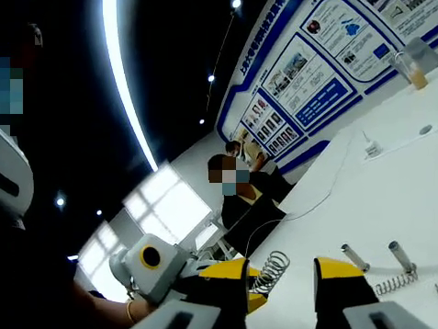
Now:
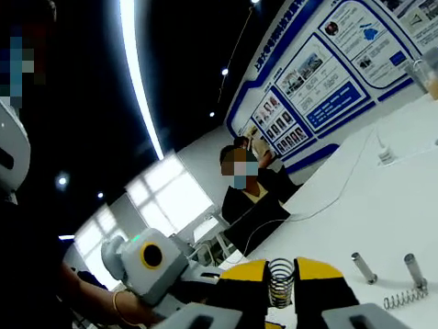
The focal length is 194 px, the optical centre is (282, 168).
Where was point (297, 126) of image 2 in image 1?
[287, 126]
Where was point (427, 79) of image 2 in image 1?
[409, 70]
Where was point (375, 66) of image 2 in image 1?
[359, 61]
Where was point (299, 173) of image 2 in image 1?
[293, 172]
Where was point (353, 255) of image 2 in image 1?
[343, 247]
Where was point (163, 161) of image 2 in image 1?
[158, 172]
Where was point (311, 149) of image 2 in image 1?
[303, 147]
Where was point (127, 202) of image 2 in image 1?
[126, 217]
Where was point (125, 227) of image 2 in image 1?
[126, 242]
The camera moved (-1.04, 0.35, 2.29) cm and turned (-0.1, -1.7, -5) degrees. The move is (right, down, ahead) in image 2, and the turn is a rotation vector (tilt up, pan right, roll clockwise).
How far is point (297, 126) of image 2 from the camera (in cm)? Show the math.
Same point in image 1: (287, 126)
Lens distortion: small
Without the rotation = (287, 126) rotated by (0.1, 1.7, 5) degrees = (296, 126)
Shift in x = 296 - 297 = -1 px, too small to triangulate
Estimated depth ~ 327.3 cm
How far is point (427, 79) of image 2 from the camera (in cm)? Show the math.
Same point in image 1: (409, 70)
Lens distortion: too large to triangulate
Estimated depth ~ 55.1 cm
